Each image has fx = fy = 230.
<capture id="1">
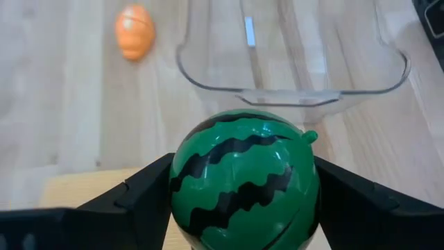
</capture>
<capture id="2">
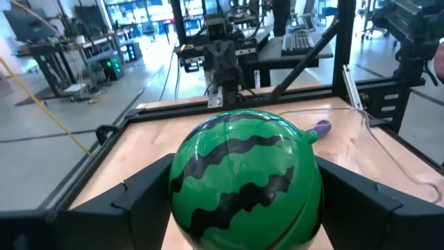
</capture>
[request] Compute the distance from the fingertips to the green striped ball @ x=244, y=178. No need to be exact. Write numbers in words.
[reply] Four centimetres.
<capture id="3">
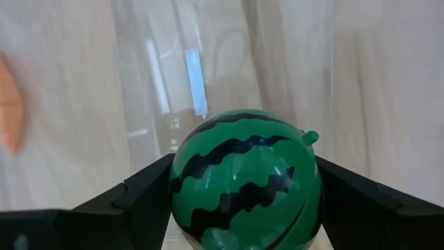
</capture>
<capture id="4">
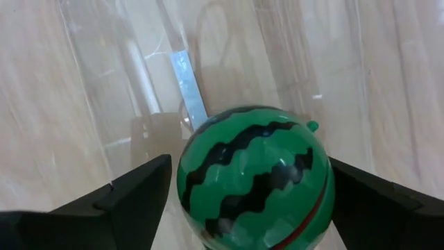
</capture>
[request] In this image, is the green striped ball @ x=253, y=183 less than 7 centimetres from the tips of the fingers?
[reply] Yep.
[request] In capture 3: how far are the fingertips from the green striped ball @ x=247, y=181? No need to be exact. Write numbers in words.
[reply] Four centimetres.
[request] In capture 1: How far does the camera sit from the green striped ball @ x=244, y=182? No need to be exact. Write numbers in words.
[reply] Seven centimetres.
